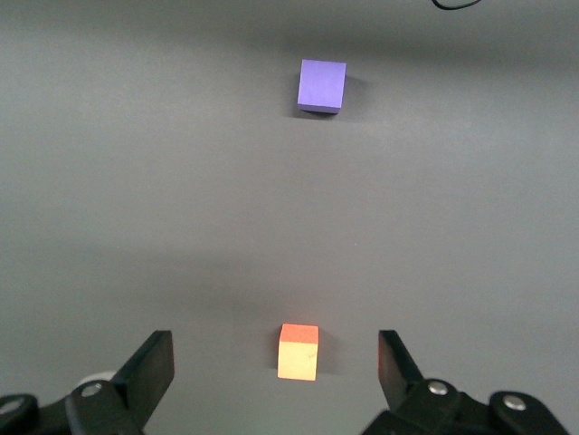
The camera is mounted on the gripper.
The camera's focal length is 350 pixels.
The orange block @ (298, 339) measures 5.9 cm across.
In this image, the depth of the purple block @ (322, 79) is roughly 48.0 cm.
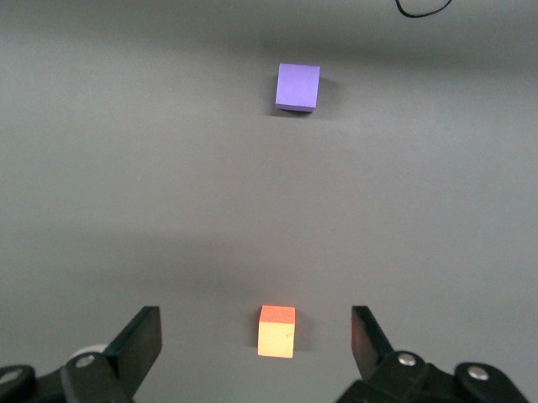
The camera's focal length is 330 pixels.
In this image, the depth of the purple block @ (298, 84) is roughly 48.6 cm.
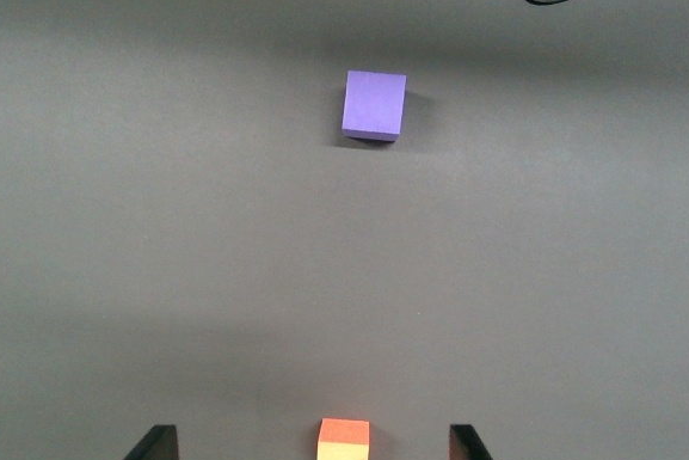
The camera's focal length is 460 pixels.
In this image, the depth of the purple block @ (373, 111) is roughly 48.2 cm.
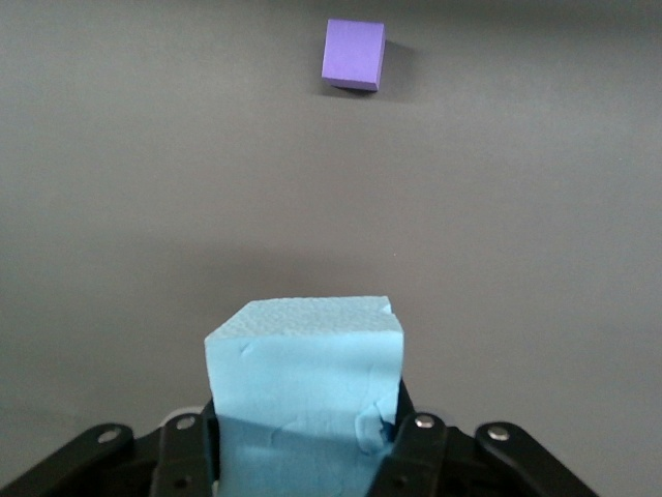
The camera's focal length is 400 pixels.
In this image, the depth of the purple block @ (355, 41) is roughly 43.0 cm.
